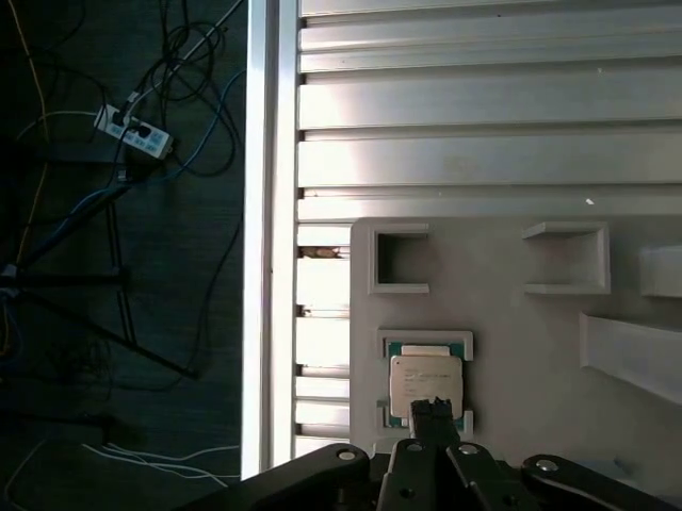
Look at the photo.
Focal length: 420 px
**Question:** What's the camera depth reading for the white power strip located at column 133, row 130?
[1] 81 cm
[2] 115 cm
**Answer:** 2

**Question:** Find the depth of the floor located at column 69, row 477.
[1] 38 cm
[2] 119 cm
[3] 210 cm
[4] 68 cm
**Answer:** 2

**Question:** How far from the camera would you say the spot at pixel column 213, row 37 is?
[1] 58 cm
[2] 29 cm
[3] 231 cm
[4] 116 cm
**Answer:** 4

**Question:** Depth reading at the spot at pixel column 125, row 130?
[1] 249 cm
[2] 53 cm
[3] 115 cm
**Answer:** 3

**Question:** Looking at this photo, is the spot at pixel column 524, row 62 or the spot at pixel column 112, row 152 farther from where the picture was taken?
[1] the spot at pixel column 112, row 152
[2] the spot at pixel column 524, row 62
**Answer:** 1

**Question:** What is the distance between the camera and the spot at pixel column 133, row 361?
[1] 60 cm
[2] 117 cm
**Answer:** 2

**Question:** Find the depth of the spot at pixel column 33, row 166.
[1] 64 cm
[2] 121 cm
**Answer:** 2

